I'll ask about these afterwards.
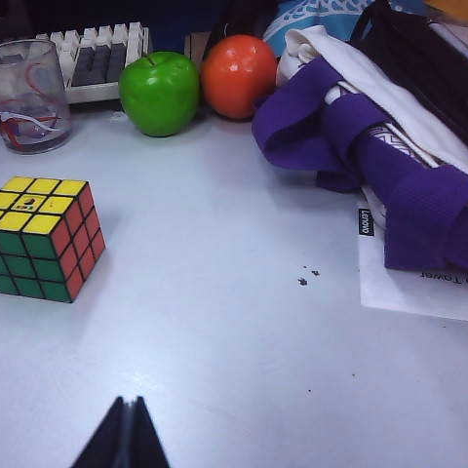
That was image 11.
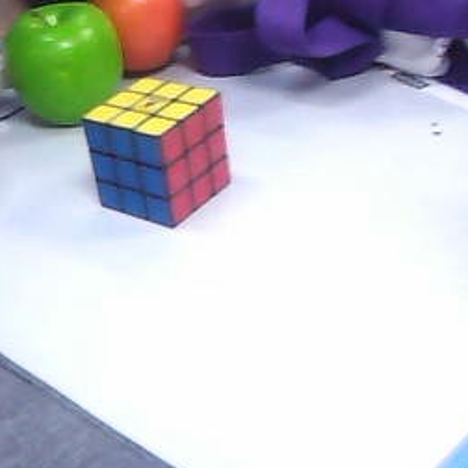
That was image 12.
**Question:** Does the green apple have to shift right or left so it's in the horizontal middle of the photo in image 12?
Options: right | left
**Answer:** right

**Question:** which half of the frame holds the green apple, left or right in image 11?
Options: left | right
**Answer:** left

